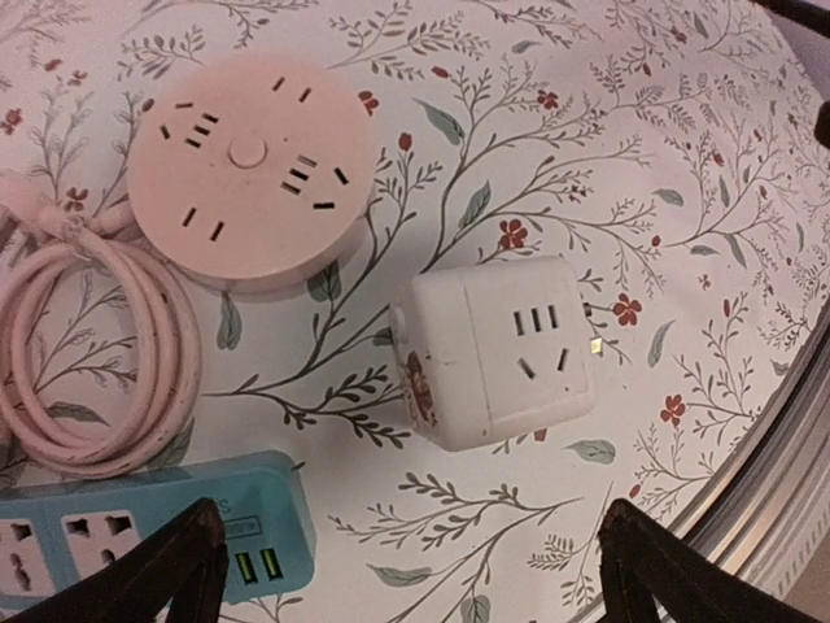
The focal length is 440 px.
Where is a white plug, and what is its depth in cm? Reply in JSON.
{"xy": [490, 338], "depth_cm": 13.2}
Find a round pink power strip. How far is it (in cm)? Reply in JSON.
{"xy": [252, 171], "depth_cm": 15.3}
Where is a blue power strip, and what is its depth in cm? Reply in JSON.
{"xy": [61, 531], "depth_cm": 11.5}
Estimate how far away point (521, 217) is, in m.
0.205
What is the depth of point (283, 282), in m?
0.160
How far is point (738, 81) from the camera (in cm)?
27.8
